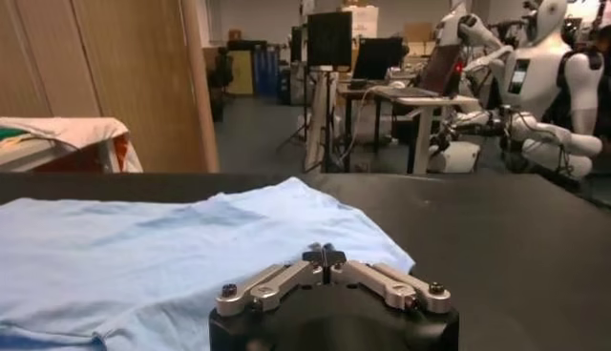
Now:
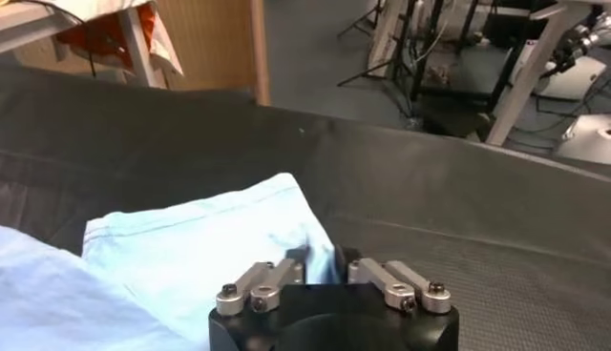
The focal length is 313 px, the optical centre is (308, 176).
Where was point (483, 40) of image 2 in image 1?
[393, 140]
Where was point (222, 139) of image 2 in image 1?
[211, 189]
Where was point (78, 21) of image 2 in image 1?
[74, 148]
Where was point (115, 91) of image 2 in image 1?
[130, 177]
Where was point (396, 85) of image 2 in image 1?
hidden
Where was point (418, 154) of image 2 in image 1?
[328, 182]
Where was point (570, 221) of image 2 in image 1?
[405, 196]
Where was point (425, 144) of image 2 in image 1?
[331, 178]
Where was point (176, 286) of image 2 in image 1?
[205, 240]
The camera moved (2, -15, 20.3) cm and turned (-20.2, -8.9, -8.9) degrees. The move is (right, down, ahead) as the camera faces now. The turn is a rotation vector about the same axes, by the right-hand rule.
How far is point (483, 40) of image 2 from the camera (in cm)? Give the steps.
In image 1: (393, 140)
Lens distortion: small
With the camera's turn undone = (393, 140) rotated by (20.2, 8.9, 8.9) degrees = (476, 33)
Shift in x = 476 − 483 = -7 px, too small to triangulate
Estimated depth ≈ 296.5 cm
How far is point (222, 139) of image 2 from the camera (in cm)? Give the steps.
In image 1: (211, 189)
Lens distortion: small
With the camera's turn undone = (211, 189) rotated by (20.2, 8.9, 8.9) degrees = (267, 65)
Shift in y = 65 − 139 = -74 px
Pixels from centre = 65 − 176 = -111 px
Depth = (focal length × move down − pixels from centre × move ahead) ÷ shift = (313 × (-15) − (-111) × 20.3) ÷ (-74) = (-4695 − (-2253.3)) ÷ (-74) = -2441.7 ÷ (-74) = 33.0 cm
